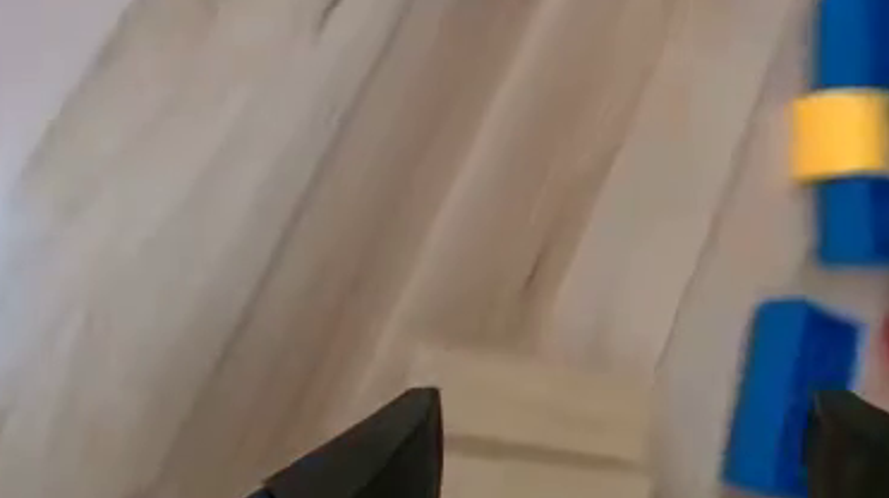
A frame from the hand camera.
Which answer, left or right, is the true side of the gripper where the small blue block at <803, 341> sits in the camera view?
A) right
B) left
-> A)
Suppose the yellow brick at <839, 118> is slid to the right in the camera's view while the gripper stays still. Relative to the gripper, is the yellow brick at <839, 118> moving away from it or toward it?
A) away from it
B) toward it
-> A)
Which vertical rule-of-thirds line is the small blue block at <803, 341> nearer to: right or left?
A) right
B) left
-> A)
